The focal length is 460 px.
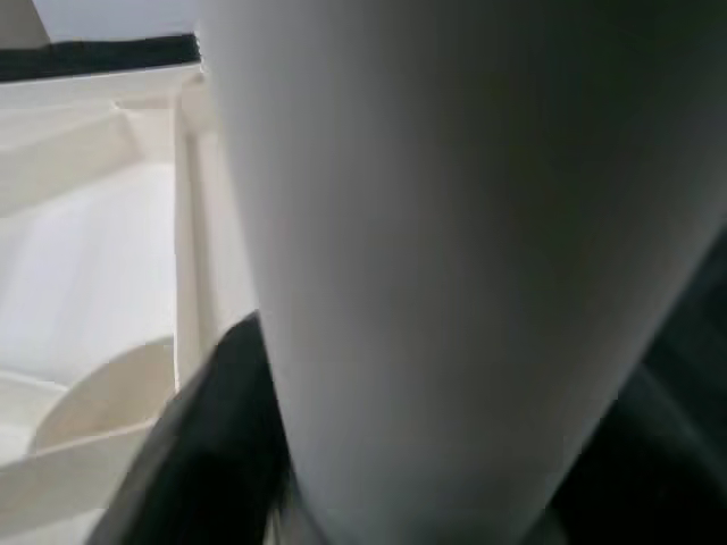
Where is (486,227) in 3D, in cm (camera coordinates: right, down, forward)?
(1.2, -0.4, 4.4)

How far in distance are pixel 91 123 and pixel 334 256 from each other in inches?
14.04

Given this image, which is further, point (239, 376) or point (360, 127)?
point (239, 376)

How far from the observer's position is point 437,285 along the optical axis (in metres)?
0.05

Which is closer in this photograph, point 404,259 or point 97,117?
point 404,259

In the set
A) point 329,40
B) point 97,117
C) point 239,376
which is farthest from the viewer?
point 97,117

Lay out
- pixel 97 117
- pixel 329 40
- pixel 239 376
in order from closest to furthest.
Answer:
pixel 329 40 < pixel 239 376 < pixel 97 117

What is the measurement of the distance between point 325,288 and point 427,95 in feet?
0.08

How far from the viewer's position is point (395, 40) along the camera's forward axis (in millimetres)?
39

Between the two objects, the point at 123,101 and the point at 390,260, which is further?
the point at 123,101

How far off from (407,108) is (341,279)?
0.064 feet

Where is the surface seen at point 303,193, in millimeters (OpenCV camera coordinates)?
(-6, -8, 48)

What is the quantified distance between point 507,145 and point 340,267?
0.069 ft

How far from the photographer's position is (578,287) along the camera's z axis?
1.90 inches

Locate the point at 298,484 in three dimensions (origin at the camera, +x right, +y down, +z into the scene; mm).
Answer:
(-9, 30, 62)

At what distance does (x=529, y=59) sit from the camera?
0.124 feet

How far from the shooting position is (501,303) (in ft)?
0.16

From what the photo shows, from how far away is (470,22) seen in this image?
3.7cm

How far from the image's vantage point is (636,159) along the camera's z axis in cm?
4.2

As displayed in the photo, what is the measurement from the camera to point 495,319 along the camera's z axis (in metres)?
0.05

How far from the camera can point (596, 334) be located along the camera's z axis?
0.05 m

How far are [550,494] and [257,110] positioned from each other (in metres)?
0.06
